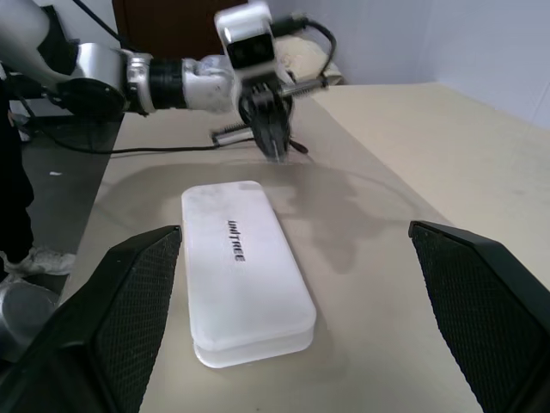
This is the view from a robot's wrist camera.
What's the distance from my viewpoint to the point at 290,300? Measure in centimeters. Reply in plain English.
Looking through the camera, the point at 290,300 is about 23.2 centimetres away.
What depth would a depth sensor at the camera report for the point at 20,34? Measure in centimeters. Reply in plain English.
The point at 20,34 lies at roughly 28.1 centimetres from the camera.
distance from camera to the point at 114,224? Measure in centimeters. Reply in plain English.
The point at 114,224 is at a depth of 33.9 centimetres.
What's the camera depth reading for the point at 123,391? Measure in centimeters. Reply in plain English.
Seen from the camera, the point at 123,391 lies at a depth of 6.4 centimetres.
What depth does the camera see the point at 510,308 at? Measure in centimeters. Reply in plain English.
The point at 510,308 appears at a camera distance of 6.3 centimetres.
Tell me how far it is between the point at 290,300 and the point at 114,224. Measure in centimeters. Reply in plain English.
As the crow flies, the point at 290,300 to the point at 114,224 is 20.5 centimetres.
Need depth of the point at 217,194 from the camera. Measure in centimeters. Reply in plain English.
In camera coordinates, the point at 217,194 has a depth of 34.1 centimetres.
